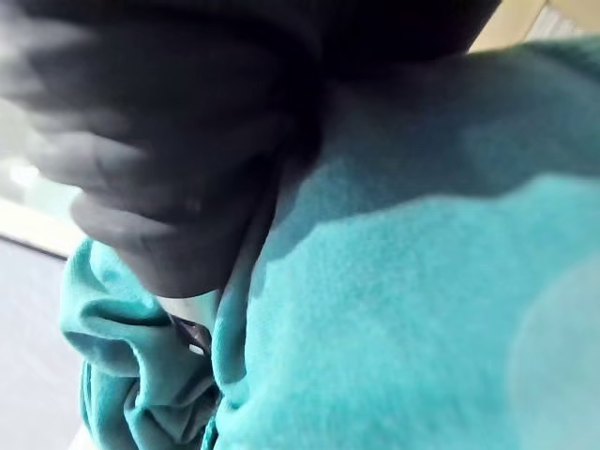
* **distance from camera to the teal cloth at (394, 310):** 51 millimetres
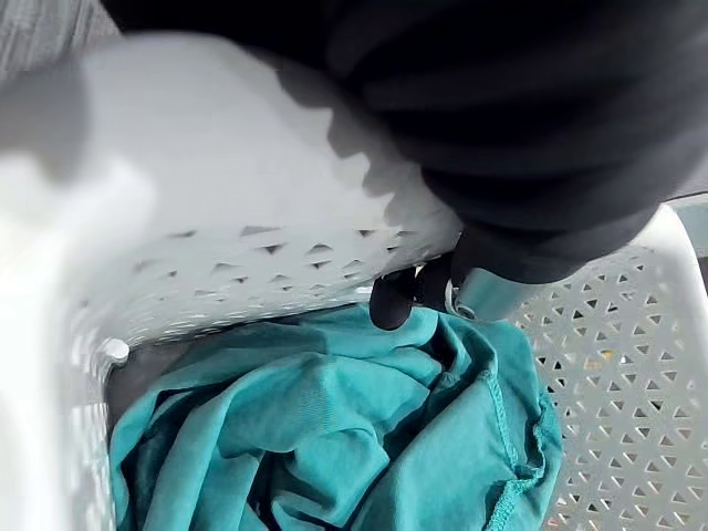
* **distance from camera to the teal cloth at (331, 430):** 133 millimetres
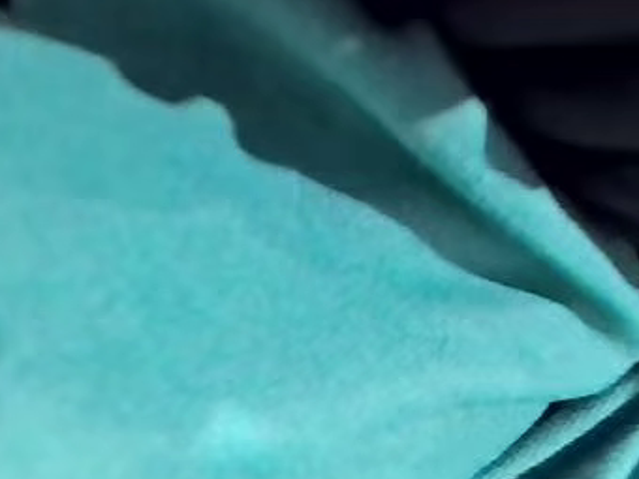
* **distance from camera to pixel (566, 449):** 66 millimetres
